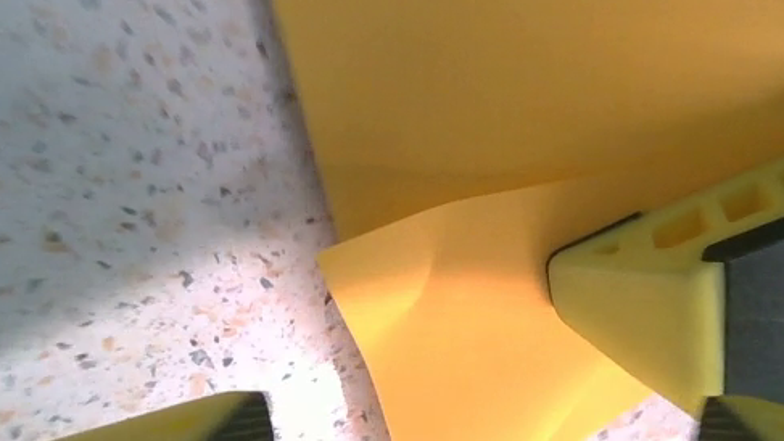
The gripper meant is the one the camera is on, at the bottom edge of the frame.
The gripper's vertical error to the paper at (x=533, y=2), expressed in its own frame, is 5.0 cm up.
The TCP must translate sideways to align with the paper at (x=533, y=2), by 1.0 cm to the right.
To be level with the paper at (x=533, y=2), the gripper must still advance 6.5 cm.
